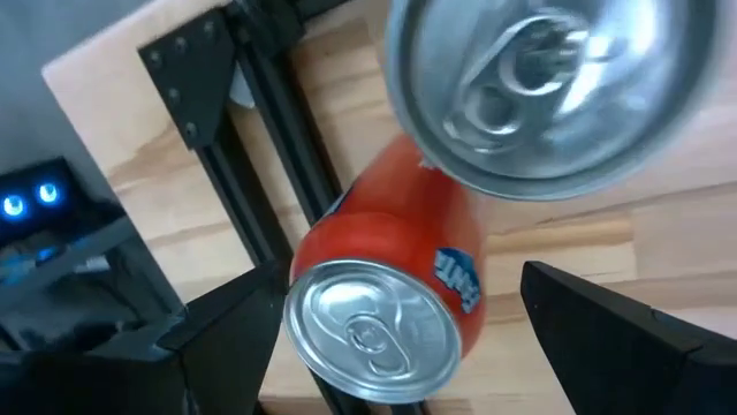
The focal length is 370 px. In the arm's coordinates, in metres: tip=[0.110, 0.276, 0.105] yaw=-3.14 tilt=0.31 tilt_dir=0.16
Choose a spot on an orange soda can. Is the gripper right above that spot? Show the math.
Orange soda can: pixel (387, 295)
Spot straight below the gripper: (406, 276)
Error right in the picture ~ -0.003 m
Error up in the picture ~ 0.000 m
Picture right, in the arm's axes = (cos(yaw), sin(yaw)) = (cos(-3.14), sin(-3.14)) = (-1.000, -0.002)
Picture up, in the arm's axes = (-sin(yaw), cos(yaw)) = (0.002, -1.000)
Move = error right * picture right + error up * picture up = -0.003 * (-1.000, -0.002) + 0.000 * (0.002, -1.000) = (0.003, 0.000) m
Target = tip + move = (0.110, 0.276) + (0.003, 0.000) = (0.113, 0.276) m
Length of the move = sqrt(0.003**2 + 0.000**2) = 0.003 m
Lined up (within 0.02 m)? 0.003 < 0.02, so yes
